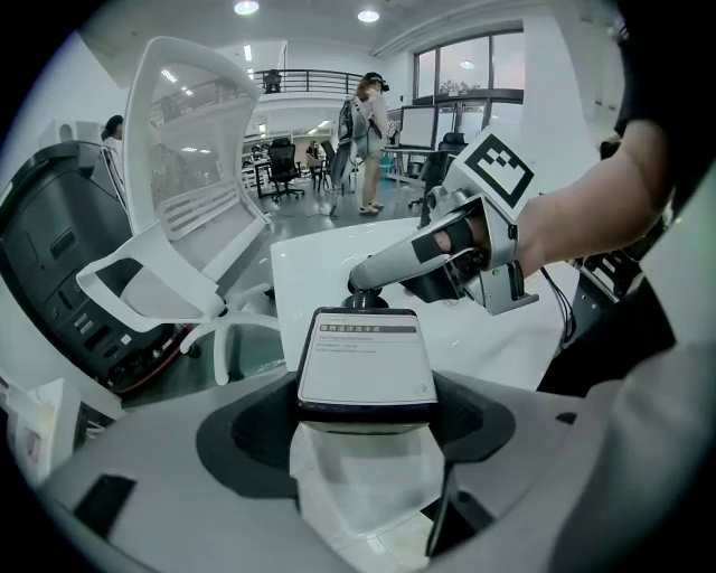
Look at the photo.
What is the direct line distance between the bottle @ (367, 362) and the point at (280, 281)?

20.1 cm

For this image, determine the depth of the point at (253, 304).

83.0 cm

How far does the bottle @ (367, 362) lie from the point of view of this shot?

9.1 cm

